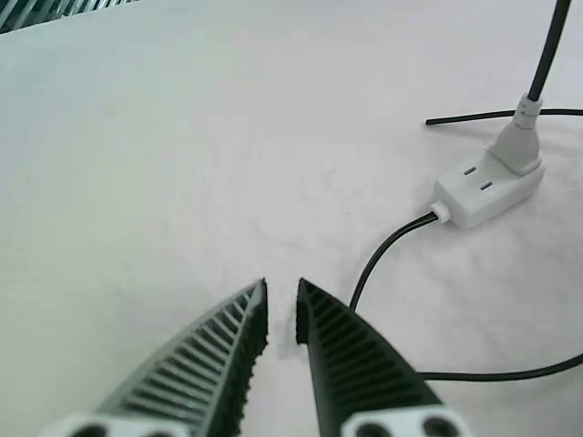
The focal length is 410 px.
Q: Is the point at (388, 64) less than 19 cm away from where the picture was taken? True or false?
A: False
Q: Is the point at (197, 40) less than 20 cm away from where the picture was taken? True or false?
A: False
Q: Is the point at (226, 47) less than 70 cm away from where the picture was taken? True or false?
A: True
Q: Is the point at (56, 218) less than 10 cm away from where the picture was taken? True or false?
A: False
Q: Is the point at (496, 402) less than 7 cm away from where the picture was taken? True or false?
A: False
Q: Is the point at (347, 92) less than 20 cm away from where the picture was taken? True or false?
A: False
